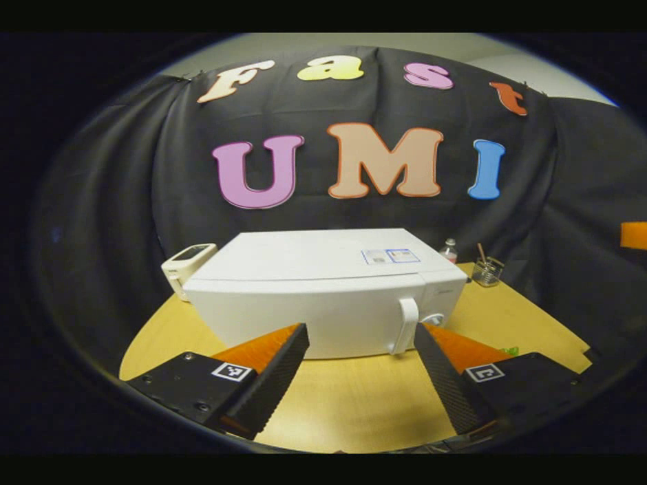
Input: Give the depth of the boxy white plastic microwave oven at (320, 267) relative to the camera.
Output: 13.1 inches
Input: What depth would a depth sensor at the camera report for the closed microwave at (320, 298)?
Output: 11.1 inches
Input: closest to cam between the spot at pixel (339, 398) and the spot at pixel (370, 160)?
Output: the spot at pixel (339, 398)
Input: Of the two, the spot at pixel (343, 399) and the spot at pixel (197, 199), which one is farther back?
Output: the spot at pixel (197, 199)
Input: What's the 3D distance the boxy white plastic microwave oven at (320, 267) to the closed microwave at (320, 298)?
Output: 2.6 inches
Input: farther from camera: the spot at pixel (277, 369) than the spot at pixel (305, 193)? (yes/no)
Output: no
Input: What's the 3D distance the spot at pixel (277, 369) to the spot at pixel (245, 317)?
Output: 8.4 inches
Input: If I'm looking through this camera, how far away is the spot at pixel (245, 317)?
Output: 11.4 inches
